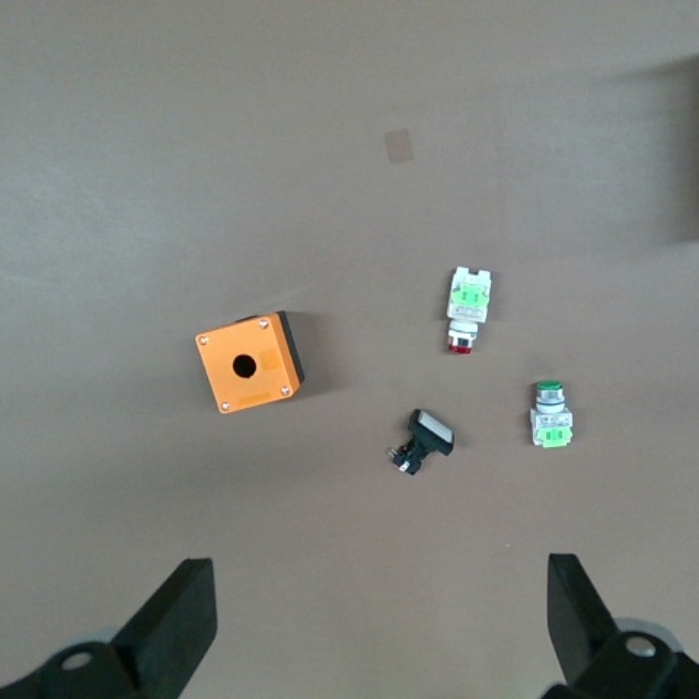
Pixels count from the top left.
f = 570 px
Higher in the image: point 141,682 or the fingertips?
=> The fingertips
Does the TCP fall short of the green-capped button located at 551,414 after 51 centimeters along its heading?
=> No
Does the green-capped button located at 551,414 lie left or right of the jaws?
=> right
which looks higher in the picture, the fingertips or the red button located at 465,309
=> The red button located at 465,309
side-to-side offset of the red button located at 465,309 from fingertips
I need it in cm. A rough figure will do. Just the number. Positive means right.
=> +5
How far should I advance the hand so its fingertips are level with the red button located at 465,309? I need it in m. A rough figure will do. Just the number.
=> 0.39
